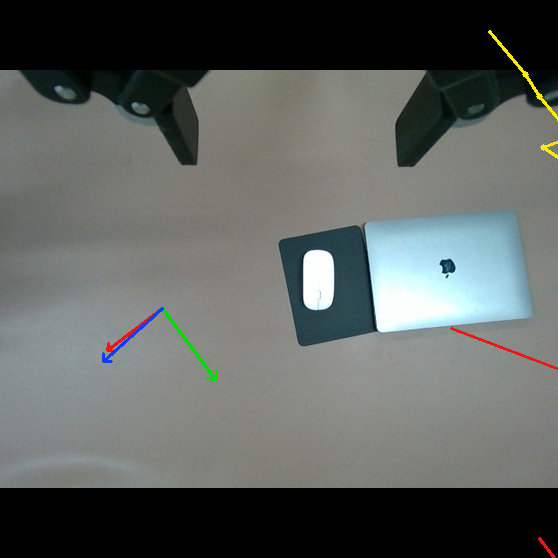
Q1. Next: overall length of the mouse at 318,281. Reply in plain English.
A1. It's about 11.3cm long.

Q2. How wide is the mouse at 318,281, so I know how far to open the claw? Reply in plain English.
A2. Roughly 5.8cm.

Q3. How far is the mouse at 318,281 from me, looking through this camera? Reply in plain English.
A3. Roughly 62.8cm.

